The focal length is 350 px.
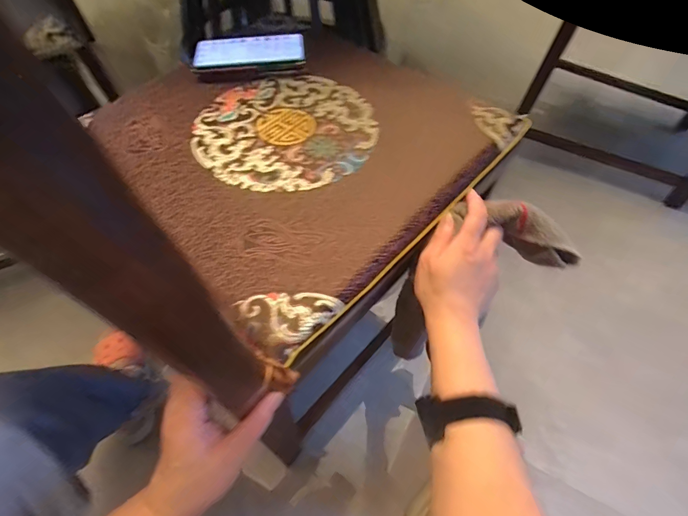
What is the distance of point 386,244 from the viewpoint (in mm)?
355

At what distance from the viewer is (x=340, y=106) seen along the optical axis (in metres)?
0.469

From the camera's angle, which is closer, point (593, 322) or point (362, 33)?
point (593, 322)

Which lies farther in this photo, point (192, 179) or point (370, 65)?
point (370, 65)

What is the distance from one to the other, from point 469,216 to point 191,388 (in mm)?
301

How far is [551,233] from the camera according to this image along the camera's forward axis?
0.358 metres

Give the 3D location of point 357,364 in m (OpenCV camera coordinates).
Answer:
(0.025, 0.203, 0.673)

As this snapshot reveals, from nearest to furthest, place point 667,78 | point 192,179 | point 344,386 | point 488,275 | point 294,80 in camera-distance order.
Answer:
1. point 488,275
2. point 192,179
3. point 294,80
4. point 344,386
5. point 667,78

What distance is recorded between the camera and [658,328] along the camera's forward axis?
34.28 inches

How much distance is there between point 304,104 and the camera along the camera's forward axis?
474 millimetres

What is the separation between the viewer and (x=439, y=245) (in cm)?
36.9

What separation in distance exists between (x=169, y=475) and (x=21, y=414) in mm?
201

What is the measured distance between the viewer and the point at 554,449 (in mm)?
685

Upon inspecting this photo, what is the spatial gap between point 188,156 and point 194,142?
0.021 meters

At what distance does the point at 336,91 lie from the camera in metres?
0.492

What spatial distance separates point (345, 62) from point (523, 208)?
3.122 ft

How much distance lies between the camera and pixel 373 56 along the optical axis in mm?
1148

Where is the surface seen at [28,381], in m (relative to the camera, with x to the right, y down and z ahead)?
(-0.327, 0.128, 0.364)

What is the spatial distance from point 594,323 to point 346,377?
1.985 ft

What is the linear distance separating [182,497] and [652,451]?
85.3cm

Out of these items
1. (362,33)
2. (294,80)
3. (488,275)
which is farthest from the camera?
(362,33)

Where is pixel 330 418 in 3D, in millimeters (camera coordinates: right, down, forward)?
(-26, 305, 667)
